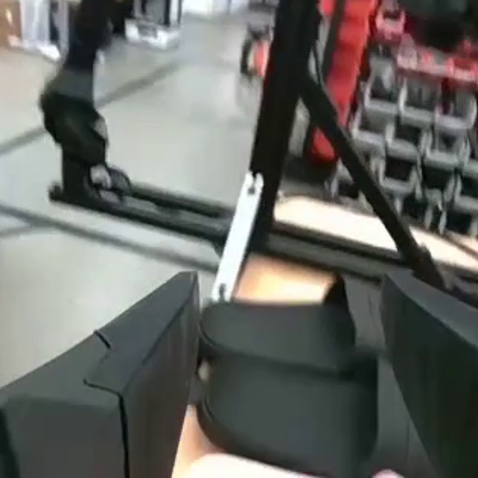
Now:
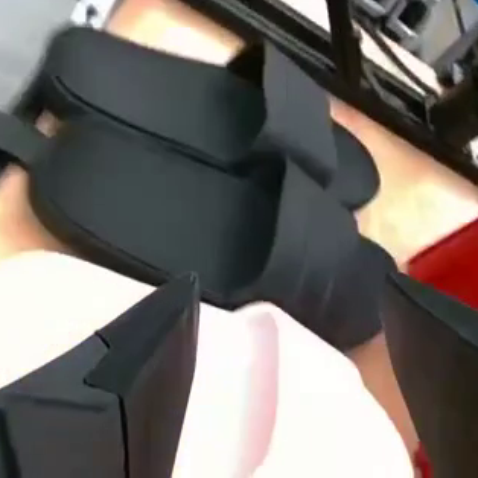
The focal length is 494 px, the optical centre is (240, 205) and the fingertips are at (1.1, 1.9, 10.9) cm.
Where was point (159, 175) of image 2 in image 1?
[287, 392]
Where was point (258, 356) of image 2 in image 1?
out of view
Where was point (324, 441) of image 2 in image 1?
out of view
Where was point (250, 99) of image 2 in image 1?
[344, 320]
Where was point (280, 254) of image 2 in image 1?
[386, 431]
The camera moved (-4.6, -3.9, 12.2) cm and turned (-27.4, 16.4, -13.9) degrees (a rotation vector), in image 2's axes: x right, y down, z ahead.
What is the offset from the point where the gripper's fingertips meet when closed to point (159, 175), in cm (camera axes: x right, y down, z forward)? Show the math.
Same point in image 1: (287, 392)
Lens distortion: small
Without the rotation = (287, 392) rotated by (27.4, -16.4, 13.9) degrees = (128, 137)
Disparity in y = 137 - 175 = -38 px
Pixels from centre = 137 - 205 = -68 px
Depth = (focal length * move down - pixels from centre * move ahead) / disparity = (494 * (-3.9) - (-68) * 12.2) / (-38) = (-1926.6 - (-829.6)) / (-38) = -1097 / (-38) = 28.9 cm
Right of the camera = (x - centre x) * depth / focal length = (159 - 240) * 28.9 / 494 = -4.7 cm
Down from the camera = (y - centre y) * depth / focal length = (175 - 205) * 28.9 / 494 = -1.8 cm
Offset = (right, down, depth) - fingertips = (-4.7, -1.8, 28.9) - (1.1, 1.9, 10.9) = (-5.8, -3.7, 18.0) cm
Would the fingertips close on that exact spot? no
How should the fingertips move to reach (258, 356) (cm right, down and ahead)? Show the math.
Same point in image 1: out of view, so can't triangulate
Estimated depth ≈ 24.6 cm
Right of the camera = (x - centre x) * depth / focal length = (258 - 240) * 24.6 / 494 = 0.9 cm
Down from the camera = (y - centre y) * depth / focal length = (356 - 205) * 24.6 / 494 = 7.5 cm
Offset = (right, down, depth) - fingertips = (0.9, 7.5, 24.6) - (1.1, 1.9, 10.9) = (-0.2, 5.6, 13.7) cm
Would the fingertips close on that exact spot? no
